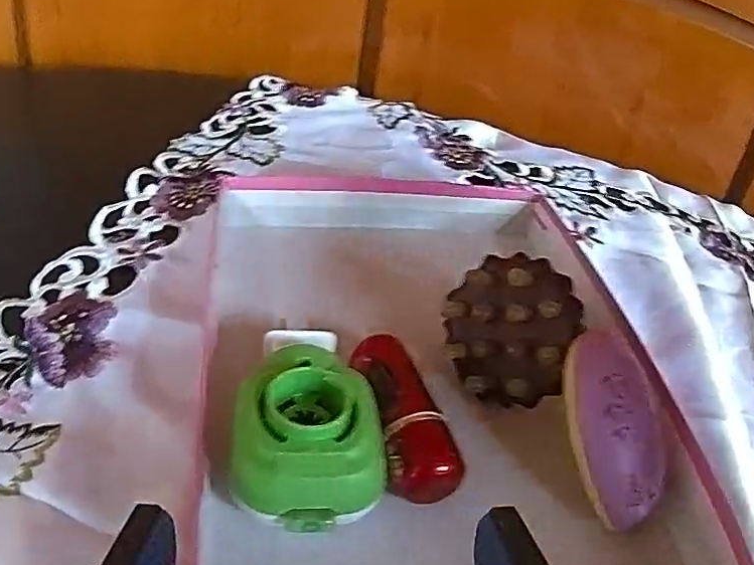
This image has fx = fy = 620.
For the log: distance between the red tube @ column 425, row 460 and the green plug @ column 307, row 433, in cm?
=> ~4.4 cm
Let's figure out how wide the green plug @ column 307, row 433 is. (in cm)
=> ~4.8 cm
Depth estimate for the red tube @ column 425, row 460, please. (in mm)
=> ~207 mm
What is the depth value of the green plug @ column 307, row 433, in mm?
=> ~191 mm
